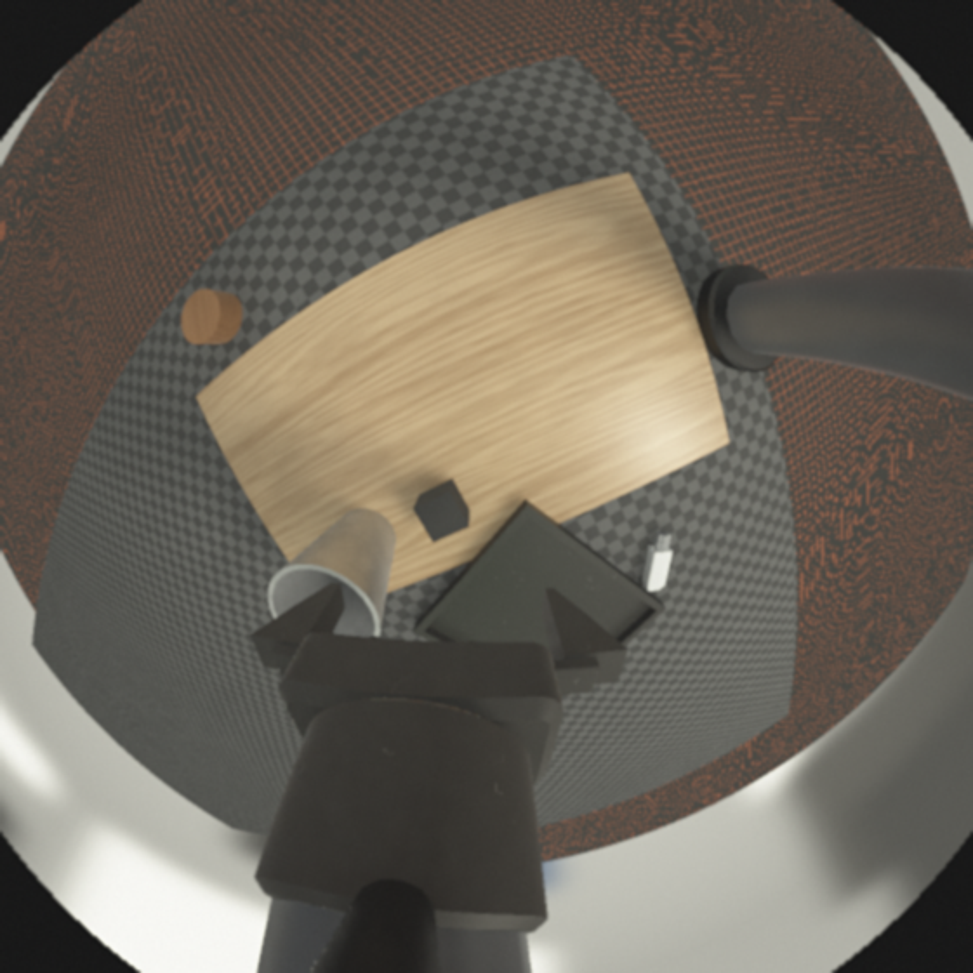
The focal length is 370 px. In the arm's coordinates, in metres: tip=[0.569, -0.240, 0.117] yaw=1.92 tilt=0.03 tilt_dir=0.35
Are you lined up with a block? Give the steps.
Block: pixel (442, 509)
Where the gripper would land: (452, 522)
Gap right in the picture ≈ -0.007 m
Gap up in the picture ≈ 0.009 m
Picture right, in the arm's axes = (cos(yaw), sin(yaw)) = (cos(1.92), sin(1.92)) = (-0.342, 0.940)
Picture up, in the arm's axes = (-sin(yaw), cos(yaw)) = (-0.940, -0.342)
Move = gap right * picture right + gap up * picture up = -0.007 * (-0.342, 0.940) + 0.009 * (-0.940, -0.342) = (-0.006, -0.010) m
New position = tip + move = (0.569, -0.240) + (-0.006, -0.010) = (0.563, -0.250) m
Length of the move = sqrt((-0.006)^2 + (-0.010)^2) = 0.012 m
Lined up (within 0.02 m)? 0.012 < 0.02, so yes
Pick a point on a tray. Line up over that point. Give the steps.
Tray: pixel (520, 581)
Where the gripper would land: (452, 522)
Gap right in the picture ≈ 0.054 m
Gap up in the picture ≈ -0.069 m
Picture right, in the arm's axes = (cos(yaw), sin(yaw)) = (cos(1.92), sin(1.92)) = (-0.342, 0.940)
Picture up, in the arm's axes = (-sin(yaw), cos(yaw)) = (-0.940, -0.342)
Move = gap right * picture right + gap up * picture up = 0.054 * (-0.342, 0.940) + (-0.069) * (-0.940, -0.342) = (0.046, 0.074) m
New position = tip + move = (0.569, -0.240) + (0.046, 0.074) = (0.615, -0.166) m
Length of the move = sqrt(0.046^2 + 0.074^2) = 0.087 m
Lined up before the move (within 0.02 m)? 0.087 >= 0.02, so no
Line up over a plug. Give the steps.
Plug: pixel (657, 562)
Where the gripper would land: (452, 522)
Gap right in the picture ≈ 0.174 m
Gap up in the picture ≈ -0.047 m
Picture right, in the arm's axes = (cos(yaw), sin(yaw)) = (cos(1.92), sin(1.92)) = (-0.342, 0.940)
Picture up, in the arm's axes = (-sin(yaw), cos(yaw)) = (-0.940, -0.342)
Move = gap right * picture right + gap up * picture up = 0.174 * (-0.342, 0.940) + (-0.047) * (-0.940, -0.342) = (-0.015, 0.180) m
New position = tip + move = (0.569, -0.240) + (-0.015, 0.180) = (0.554, -0.060) m
Length of the move = sqrt((-0.015)^2 + 0.180^2) = 0.181 m
Lined up before the move (within 0.02 m)? 0.181 >= 0.02, so no
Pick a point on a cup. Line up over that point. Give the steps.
Cup: pixel (348, 560)
Where the gripper would land: (452, 522)
Gap right in the picture ≈ -0.058 m
Gap up in the picture ≈ 0.001 m
Picture right, in the arm's axes = (cos(yaw), sin(yaw)) = (cos(1.92), sin(1.92)) = (-0.342, 0.940)
Picture up, in the arm's axes = (-sin(yaw), cos(yaw)) = (-0.940, -0.342)
Move = gap right * picture right + gap up * picture up = -0.058 * (-0.342, 0.940) + 0.001 * (-0.940, -0.342) = (0.019, -0.055) m
New position = tip + move = (0.569, -0.240) + (0.019, -0.055) = (0.588, -0.295) m
Length of the move = sqrt(0.019^2 + (-0.055)^2) = 0.058 m
Lined up before the move (within 0.02 m)? 0.058 >= 0.02, so no
